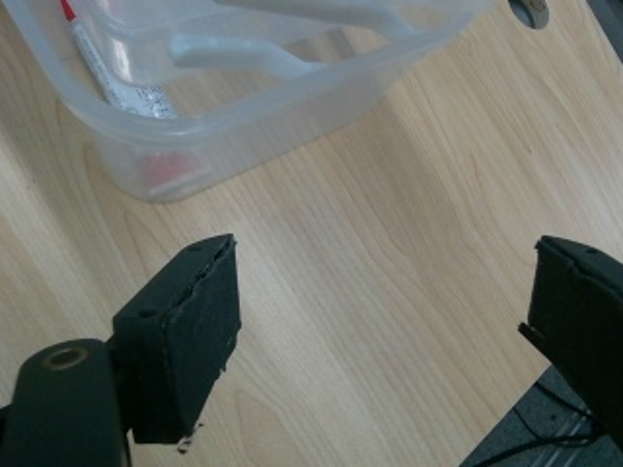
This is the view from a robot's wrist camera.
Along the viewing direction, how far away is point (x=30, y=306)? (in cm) 20.5 cm.
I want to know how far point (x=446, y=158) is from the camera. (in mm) The depth is 306 mm.
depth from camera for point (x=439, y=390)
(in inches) Roughly 10.4 in from the viewpoint.
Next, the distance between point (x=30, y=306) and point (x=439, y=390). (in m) roughly 0.228 m
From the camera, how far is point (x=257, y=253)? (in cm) 24.6 cm.
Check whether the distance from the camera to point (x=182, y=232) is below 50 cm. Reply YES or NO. YES
